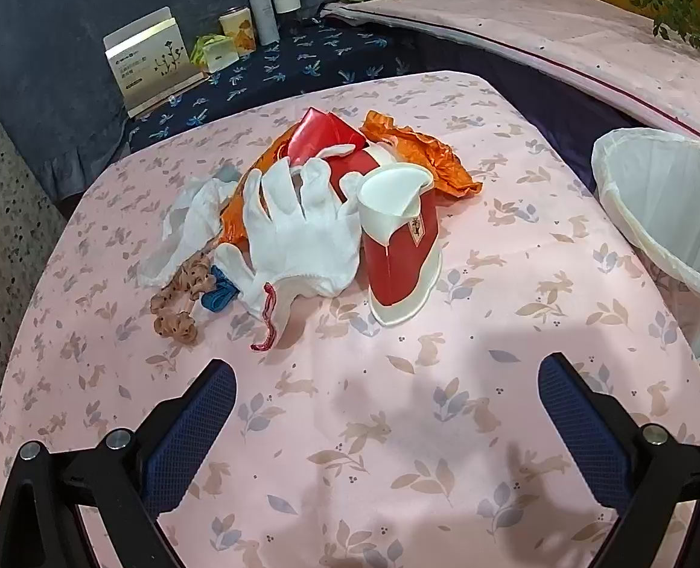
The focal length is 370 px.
Can you tell how far the point at (531,186) is from the camera in inches? -> 11.9 inches
The point at (448,483) is how far from the camera in inches? -> 7.1 inches
Give me the range from the camera to the point at (312,523). Measure in inches. -> 7.1 inches
What's the distance from my viewpoint to the point at (337,214) in inches? -> 9.9 inches
How long would a straight line from the point at (490,520) to the point at (259,542) be in inches? -> 5.2 inches
From the camera, how far is the point at (490,520) in inches? -> 6.3 inches
What's the camera's distance to the point at (396,368) in inches? -> 9.1 inches
